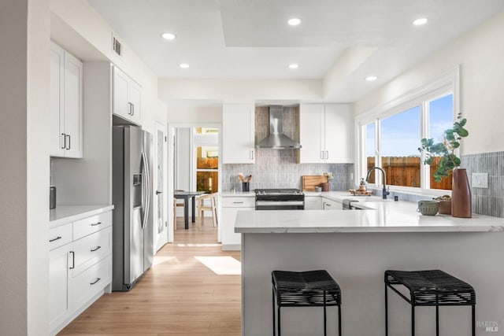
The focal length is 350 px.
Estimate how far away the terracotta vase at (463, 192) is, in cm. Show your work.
Edges: (461, 167), (461, 217)
Actual size ≈ 32.8 cm
Apparent size = 217 − 167 = 50 px
Distance from the camera = focal length × actual size / apparent size = 350 × 32.8 / 50 = 229.6 cm
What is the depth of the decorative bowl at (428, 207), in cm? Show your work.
Edges: (417, 207), (439, 207)
Actual size ≈ 15.1 cm
Apparent size = 439 − 417 = 22 px
Distance from the camera = focal length × actual size / apparent size = 350 × 15.1 / 22 = 240.2 cm
